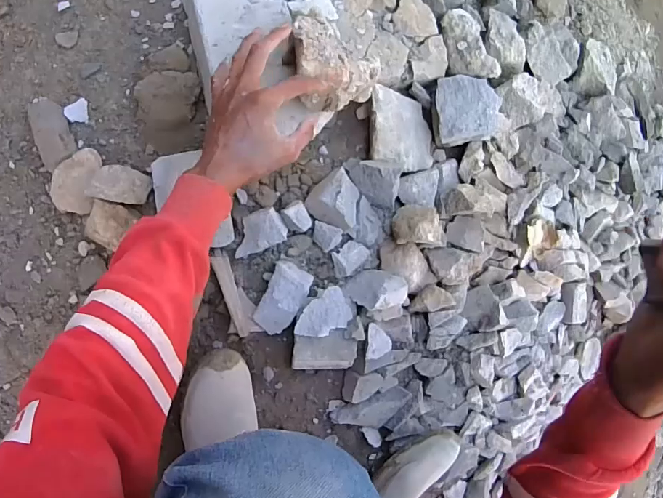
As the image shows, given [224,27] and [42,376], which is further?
[224,27]

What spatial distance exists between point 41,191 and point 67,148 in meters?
0.093

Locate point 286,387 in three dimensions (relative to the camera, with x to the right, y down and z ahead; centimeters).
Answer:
(-6.4, 20.6, 63.9)

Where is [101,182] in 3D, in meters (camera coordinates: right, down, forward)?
(-0.311, -0.089, 0.543)

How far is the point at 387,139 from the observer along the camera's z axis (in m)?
0.660

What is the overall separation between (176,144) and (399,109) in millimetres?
347

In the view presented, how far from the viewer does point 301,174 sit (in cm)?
67.7

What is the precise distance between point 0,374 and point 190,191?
1.635 feet

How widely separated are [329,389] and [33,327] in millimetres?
470

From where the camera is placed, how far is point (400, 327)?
2.153ft

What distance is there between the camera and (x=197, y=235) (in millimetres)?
401

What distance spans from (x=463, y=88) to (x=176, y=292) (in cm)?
53.0

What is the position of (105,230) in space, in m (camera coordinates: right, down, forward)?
(-0.319, -0.025, 0.573)

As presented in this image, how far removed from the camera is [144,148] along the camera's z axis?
0.612 metres

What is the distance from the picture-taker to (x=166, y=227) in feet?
1.259

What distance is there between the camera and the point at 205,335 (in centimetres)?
64.4

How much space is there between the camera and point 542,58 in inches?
28.60

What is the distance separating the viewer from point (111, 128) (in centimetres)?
60.0

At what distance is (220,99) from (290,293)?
0.941ft
